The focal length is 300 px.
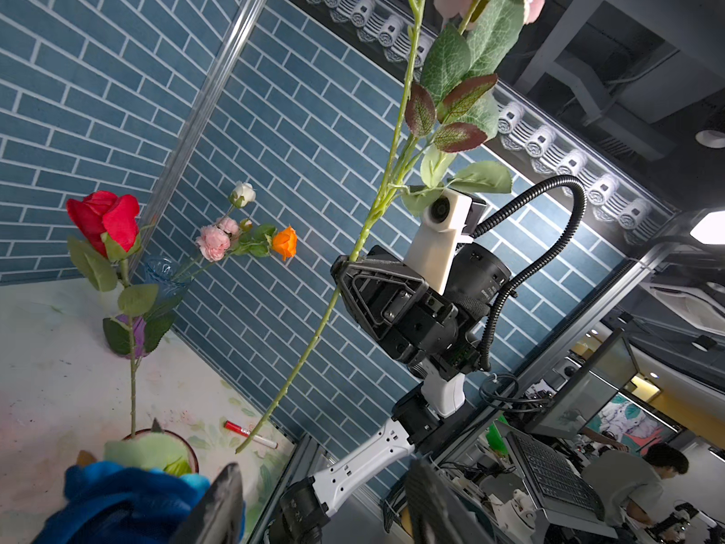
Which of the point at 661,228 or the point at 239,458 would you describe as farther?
the point at 661,228

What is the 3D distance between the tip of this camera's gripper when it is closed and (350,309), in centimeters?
14.9

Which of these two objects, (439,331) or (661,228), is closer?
(439,331)

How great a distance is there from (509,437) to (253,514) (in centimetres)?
58.4

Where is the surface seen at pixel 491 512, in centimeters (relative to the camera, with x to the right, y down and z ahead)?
(49.9, 87.5, 119.2)

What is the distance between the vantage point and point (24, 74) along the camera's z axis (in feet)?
1.50

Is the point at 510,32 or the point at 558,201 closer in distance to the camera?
the point at 510,32

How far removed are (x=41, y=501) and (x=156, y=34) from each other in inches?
31.59

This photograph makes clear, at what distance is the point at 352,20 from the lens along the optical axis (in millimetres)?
756

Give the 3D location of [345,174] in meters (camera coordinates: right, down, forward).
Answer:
(-0.050, -0.224, 0.786)

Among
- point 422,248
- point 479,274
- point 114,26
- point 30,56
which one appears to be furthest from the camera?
point 114,26

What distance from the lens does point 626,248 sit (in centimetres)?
73.4

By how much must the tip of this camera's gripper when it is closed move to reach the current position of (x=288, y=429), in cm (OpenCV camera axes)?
(-21.0, 38.7, 77.5)

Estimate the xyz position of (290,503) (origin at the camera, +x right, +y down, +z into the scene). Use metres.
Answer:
(-0.125, 0.375, 0.488)

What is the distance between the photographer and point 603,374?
2.067 ft

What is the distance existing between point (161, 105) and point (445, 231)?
790 mm

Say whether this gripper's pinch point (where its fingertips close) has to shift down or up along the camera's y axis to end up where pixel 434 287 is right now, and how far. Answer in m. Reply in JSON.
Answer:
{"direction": "up", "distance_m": 0.044}

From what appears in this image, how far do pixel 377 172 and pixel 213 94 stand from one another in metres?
0.48

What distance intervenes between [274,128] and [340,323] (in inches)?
20.08

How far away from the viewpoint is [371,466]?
0.52m

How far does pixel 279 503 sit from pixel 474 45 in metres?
0.62

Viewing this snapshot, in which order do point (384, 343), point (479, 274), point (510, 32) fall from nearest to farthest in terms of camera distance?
1. point (510, 32)
2. point (384, 343)
3. point (479, 274)

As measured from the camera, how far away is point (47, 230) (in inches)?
24.12

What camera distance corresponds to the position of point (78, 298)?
2.182 feet

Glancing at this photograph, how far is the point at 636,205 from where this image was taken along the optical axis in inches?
28.56

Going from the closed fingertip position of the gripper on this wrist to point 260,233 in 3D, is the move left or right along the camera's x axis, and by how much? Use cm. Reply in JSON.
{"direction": "left", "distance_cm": 23.2}

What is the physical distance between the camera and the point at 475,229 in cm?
27.2
